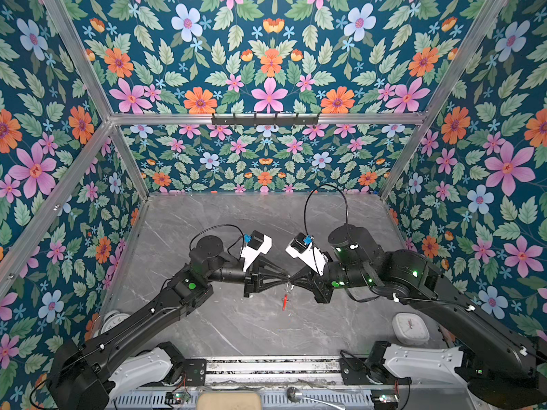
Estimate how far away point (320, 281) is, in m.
0.519
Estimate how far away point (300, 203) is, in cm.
120.4
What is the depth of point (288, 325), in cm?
85.0
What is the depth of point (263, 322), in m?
0.857
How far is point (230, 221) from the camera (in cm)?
112.1
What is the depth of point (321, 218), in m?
1.140
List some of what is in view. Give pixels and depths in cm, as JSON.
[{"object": "aluminium base rail", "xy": [327, 371], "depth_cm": 76.7}]
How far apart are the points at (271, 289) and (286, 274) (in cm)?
5.1
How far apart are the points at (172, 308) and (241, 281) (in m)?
0.160
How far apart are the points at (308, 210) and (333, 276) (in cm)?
68.8
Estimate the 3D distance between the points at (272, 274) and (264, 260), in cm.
4.3
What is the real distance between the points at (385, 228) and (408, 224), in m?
0.097
